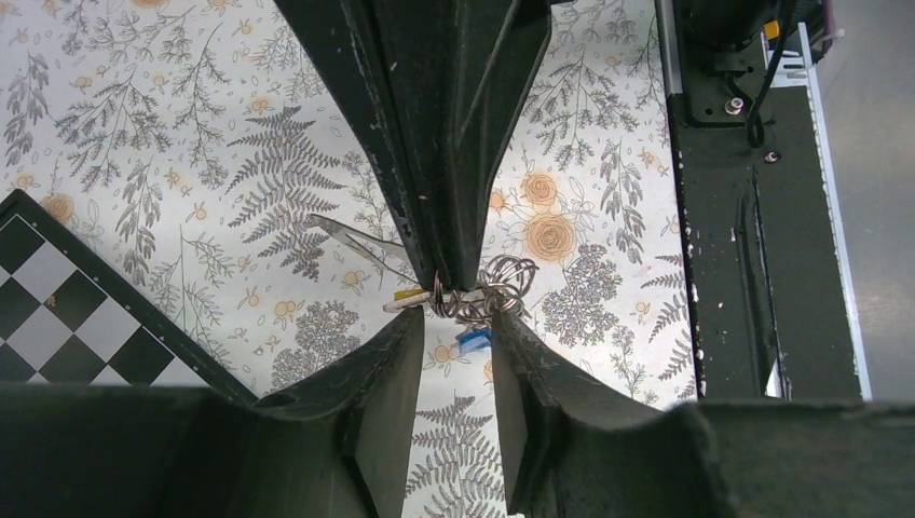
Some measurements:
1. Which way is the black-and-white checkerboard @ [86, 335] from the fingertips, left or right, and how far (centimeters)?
left: 27.9 cm
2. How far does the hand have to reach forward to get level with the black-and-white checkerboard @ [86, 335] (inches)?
about 3.9 in
